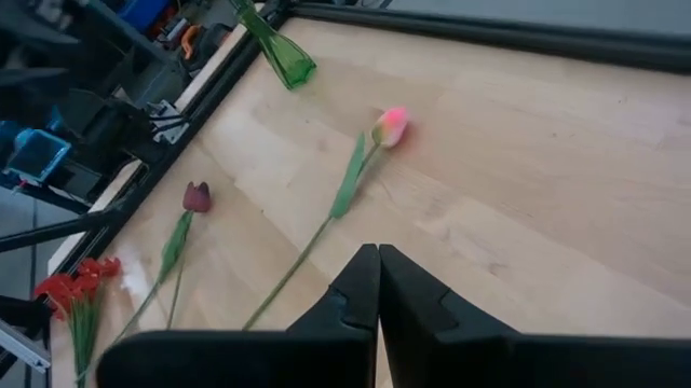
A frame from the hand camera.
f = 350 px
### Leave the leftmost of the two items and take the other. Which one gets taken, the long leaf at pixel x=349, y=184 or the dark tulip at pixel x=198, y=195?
the long leaf

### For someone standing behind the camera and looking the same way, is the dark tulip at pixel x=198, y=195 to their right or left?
left

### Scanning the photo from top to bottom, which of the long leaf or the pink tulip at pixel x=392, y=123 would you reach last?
the long leaf

